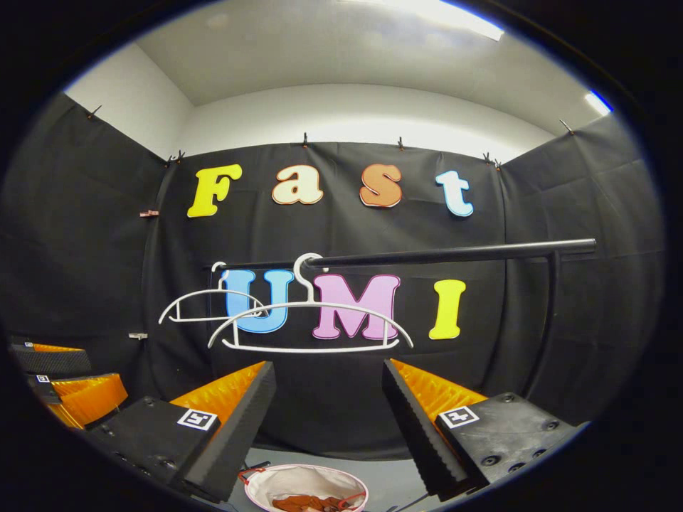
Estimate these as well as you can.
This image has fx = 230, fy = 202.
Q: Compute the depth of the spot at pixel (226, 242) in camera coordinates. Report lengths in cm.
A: 95.6 centimetres
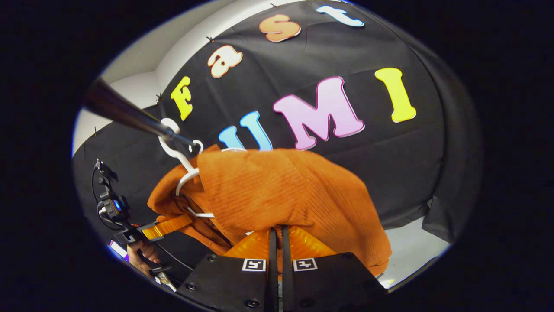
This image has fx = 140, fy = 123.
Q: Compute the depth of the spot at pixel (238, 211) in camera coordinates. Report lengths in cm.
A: 11.4 centimetres
